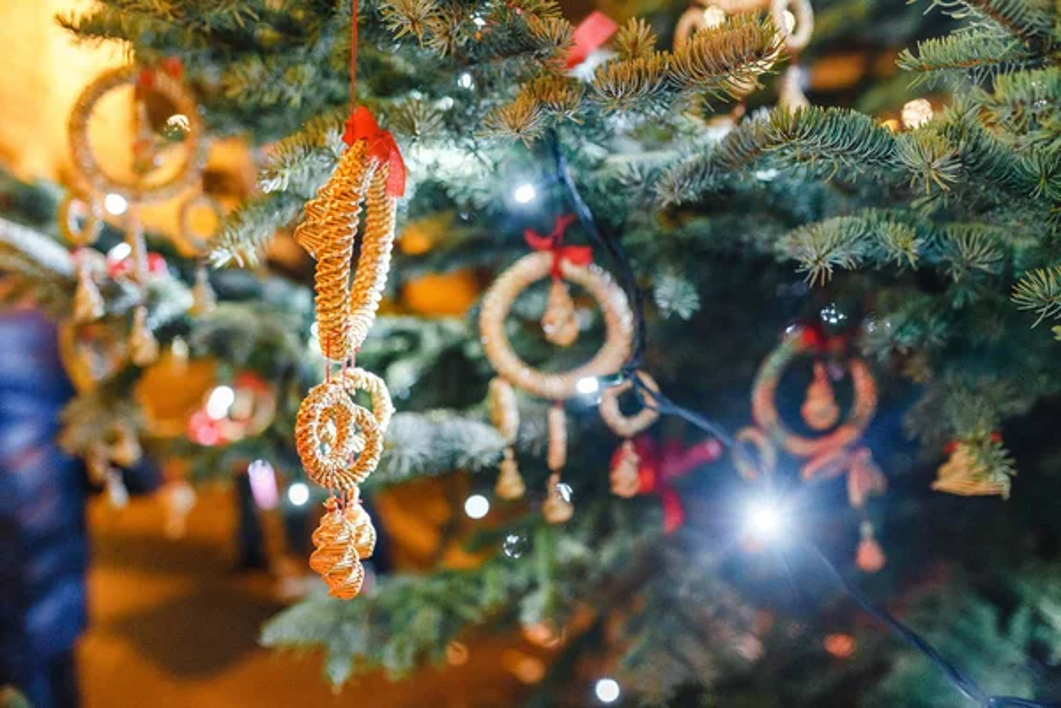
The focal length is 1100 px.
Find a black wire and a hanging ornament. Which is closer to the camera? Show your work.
Black wire: at (610, 248), depth ≈ 69.4 cm
Hanging ornament: at (554, 383), depth ≈ 76.6 cm
Compare the depths: 69.4 < 76.6
Closer to the camera: black wire
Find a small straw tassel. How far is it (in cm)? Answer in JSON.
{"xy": [508, 432], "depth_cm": 79.0}
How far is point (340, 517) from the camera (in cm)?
54.9
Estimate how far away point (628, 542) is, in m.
0.884
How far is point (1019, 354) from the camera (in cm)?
70.1
